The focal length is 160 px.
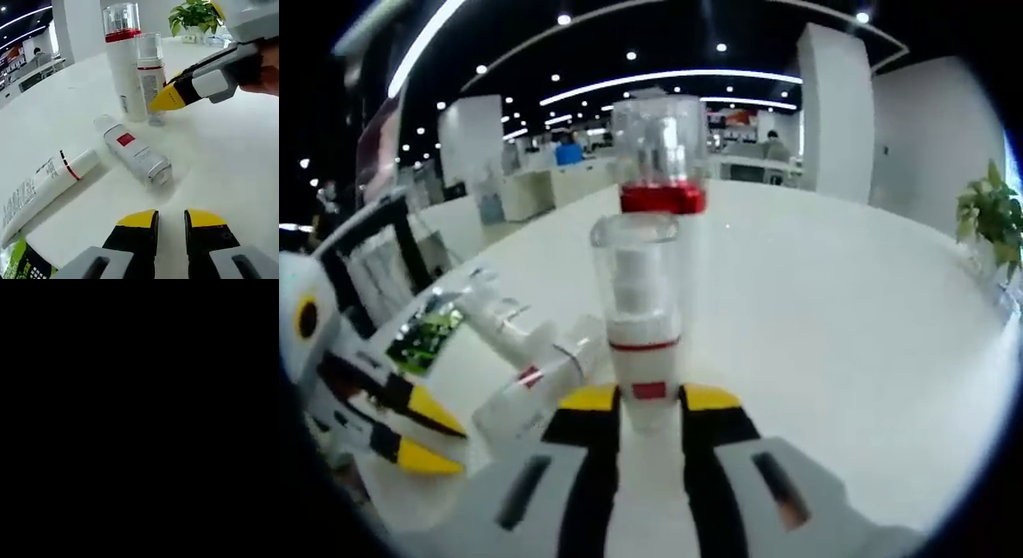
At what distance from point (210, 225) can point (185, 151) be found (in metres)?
0.101

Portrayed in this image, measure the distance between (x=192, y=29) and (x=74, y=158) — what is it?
1054 mm

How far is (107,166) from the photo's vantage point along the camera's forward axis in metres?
0.177

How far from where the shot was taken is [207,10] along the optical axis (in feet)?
2.237

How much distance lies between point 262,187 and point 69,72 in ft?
2.816

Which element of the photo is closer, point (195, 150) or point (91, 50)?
point (195, 150)

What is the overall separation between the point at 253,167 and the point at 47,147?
0.292 m

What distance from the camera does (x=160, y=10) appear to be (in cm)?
190.2

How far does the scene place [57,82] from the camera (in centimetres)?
58.6

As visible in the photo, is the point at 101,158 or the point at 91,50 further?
the point at 91,50

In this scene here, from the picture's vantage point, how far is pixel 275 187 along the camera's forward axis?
0.346 feet

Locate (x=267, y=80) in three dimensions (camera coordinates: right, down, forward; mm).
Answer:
(128, -63, 113)

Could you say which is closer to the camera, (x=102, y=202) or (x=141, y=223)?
(x=141, y=223)

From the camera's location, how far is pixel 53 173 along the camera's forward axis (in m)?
0.143

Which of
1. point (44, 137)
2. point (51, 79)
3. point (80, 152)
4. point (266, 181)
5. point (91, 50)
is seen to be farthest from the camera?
point (91, 50)

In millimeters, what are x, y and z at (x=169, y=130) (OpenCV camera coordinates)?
(40, -12, 203)

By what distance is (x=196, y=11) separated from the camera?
2.299ft

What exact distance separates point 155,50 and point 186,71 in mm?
54

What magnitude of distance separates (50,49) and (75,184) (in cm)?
529.1

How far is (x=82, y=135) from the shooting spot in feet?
0.767

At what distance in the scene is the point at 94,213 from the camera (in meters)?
0.134

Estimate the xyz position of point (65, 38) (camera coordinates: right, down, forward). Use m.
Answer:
(-1.288, -1.598, 1.970)

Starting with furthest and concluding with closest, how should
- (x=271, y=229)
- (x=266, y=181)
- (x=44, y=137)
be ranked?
(x=44, y=137), (x=266, y=181), (x=271, y=229)
